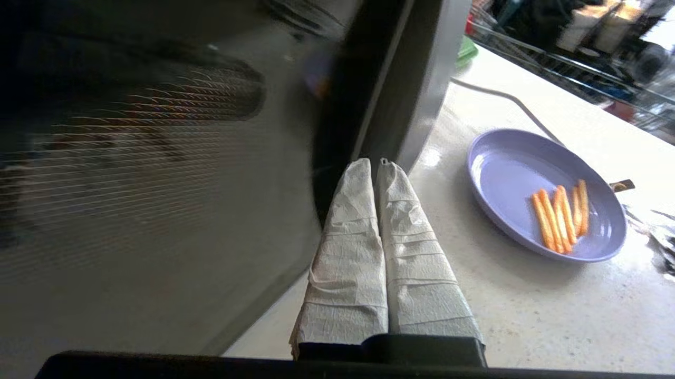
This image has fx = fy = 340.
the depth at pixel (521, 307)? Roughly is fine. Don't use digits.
three hundred thirty-four millimetres
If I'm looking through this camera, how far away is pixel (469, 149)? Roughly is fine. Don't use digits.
four hundred thirty-six millimetres
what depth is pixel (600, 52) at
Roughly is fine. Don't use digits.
nine hundred thirty-seven millimetres
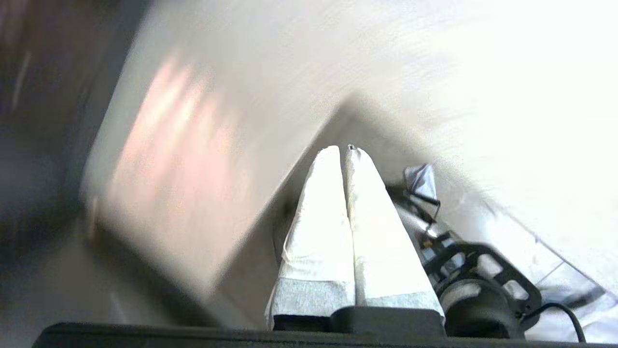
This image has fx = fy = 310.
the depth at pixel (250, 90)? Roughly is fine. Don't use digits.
three hundred ninety-six millimetres
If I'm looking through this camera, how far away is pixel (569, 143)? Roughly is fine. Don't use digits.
three hundred thirty-two millimetres
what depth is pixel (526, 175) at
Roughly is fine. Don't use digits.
three hundred forty-eight millimetres
